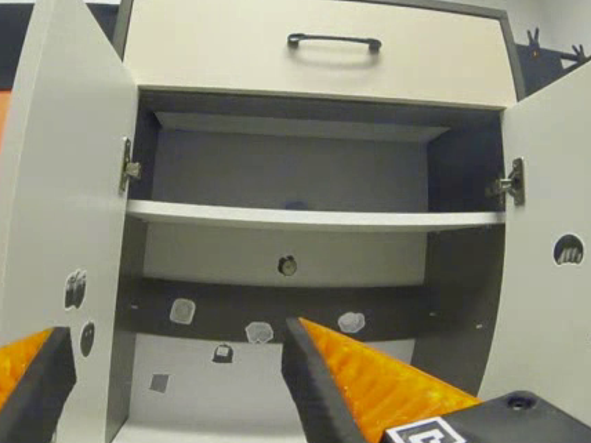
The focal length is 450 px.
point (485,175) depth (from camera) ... 595 millimeters
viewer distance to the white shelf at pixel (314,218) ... 463 millimeters
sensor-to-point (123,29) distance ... 454 millimeters
